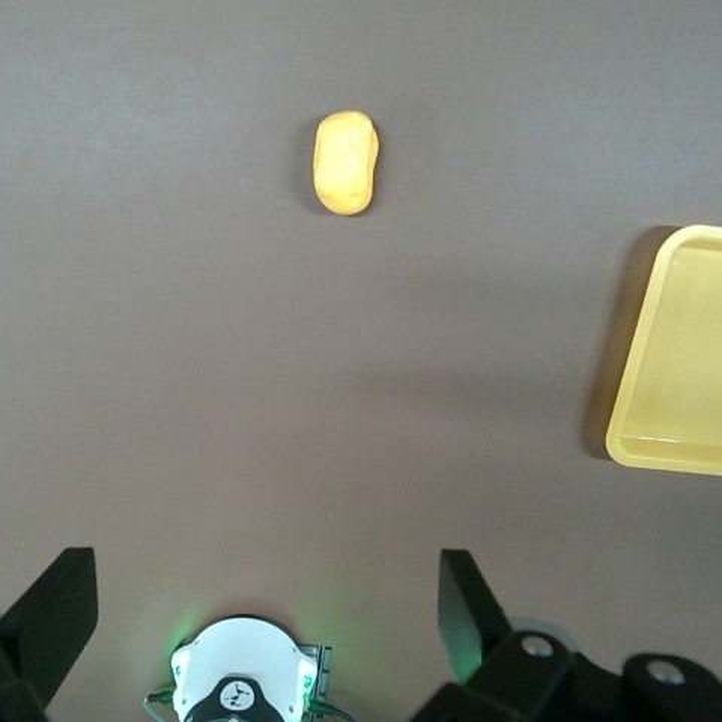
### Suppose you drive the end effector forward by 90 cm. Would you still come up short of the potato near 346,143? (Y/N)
N

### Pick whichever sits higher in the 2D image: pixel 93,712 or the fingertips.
the fingertips

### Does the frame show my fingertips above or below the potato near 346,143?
below

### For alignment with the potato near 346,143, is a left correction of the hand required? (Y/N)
N

